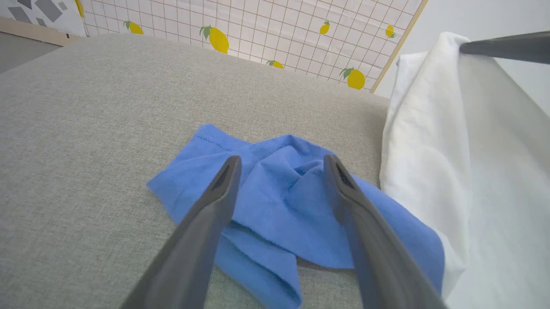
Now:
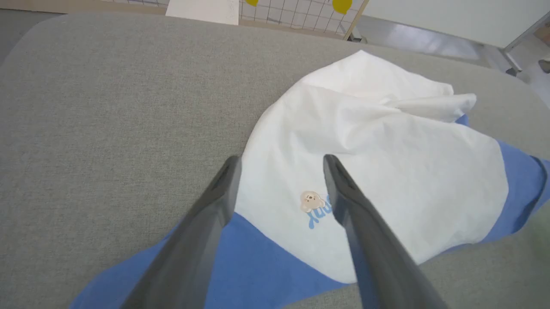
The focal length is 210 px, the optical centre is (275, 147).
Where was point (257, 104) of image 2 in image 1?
[259, 100]
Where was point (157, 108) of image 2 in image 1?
[170, 84]
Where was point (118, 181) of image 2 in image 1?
[108, 120]
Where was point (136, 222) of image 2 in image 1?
[105, 152]
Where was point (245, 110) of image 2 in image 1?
[246, 101]
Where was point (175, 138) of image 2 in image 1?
[175, 104]
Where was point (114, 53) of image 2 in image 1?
[152, 52]
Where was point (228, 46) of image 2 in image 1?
[246, 66]
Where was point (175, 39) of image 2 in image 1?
[204, 55]
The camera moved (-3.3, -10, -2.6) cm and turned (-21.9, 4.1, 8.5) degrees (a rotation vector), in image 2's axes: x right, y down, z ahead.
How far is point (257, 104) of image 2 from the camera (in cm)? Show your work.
Same point in image 1: (259, 100)
Lens distortion: small
With the camera's turn undone = (259, 100) rotated by (21.9, -4.1, -8.5) degrees = (224, 7)
Shift in y = 7 − 104 = -97 px
Pixels from centre = 7 − 147 = -140 px
Depth = (focal length × move down − pixels from centre × move ahead) ÷ shift = (210 × (-10) − (-140) × (-2.6)) ÷ (-97) = (-2100 − 364) ÷ (-97) = -2464 ÷ (-97) = 25.4 cm
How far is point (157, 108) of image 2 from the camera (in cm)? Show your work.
Same point in image 1: (170, 84)
Lens distortion: small
With the camera's turn undone = (170, 84) rotated by (21.9, -4.1, -8.5) degrees = (108, -2)
Shift in y = -2 − 108 = -110 px
Pixels from centre = -2 − 147 = -149 px
Depth = (focal length × move down − pixels from centre × move ahead) ÷ shift = (210 × (-10) − (-149) × (-2.6)) ÷ (-110) = (-2100 − 387.4) ÷ (-110) = -2487.4 ÷ (-110) = 22.6 cm
